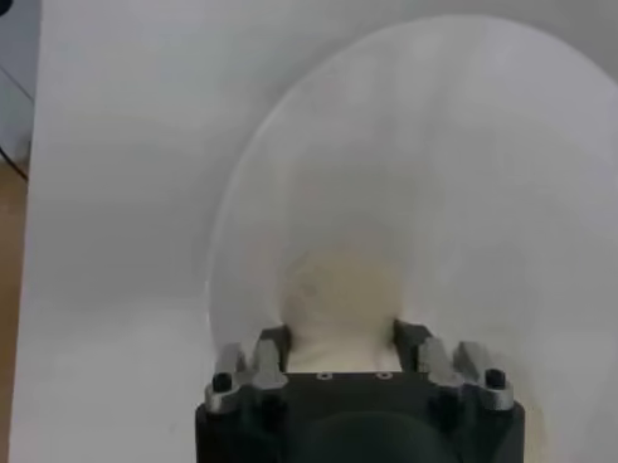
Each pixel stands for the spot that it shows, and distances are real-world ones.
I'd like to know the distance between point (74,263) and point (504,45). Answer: 0.277 m.
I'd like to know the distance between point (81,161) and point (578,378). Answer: 0.342 m.
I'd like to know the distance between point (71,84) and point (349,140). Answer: 0.149 m.
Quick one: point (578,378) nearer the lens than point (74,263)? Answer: No.
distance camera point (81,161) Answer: 0.220 m.
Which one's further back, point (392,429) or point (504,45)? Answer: Point (504,45).
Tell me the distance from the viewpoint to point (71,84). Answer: 0.218 m.
